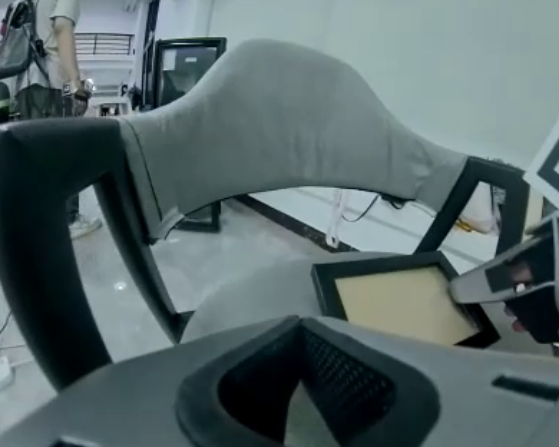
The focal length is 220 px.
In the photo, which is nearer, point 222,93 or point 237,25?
point 222,93

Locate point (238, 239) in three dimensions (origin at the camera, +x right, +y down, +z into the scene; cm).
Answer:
(-23.2, 9.4, 122.6)

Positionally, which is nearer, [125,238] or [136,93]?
[125,238]

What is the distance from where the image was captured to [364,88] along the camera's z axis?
0.357 m

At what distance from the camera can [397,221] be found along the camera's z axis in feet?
2.642

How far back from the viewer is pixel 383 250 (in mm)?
889

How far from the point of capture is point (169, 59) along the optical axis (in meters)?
0.874

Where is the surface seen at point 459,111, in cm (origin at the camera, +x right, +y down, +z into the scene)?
(74.0, -46.8, 65.9)

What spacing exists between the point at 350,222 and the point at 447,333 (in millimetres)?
864

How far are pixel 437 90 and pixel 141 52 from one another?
601.7 cm

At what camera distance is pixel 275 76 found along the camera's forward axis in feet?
1.013

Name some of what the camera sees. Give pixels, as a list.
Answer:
- person [59,7]

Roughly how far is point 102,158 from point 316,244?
1151 mm

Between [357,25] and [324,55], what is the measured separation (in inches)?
37.51

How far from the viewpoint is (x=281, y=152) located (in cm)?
34.7

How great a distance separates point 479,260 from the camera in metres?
0.591

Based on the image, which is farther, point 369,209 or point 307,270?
point 369,209

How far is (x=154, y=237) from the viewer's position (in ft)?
0.622
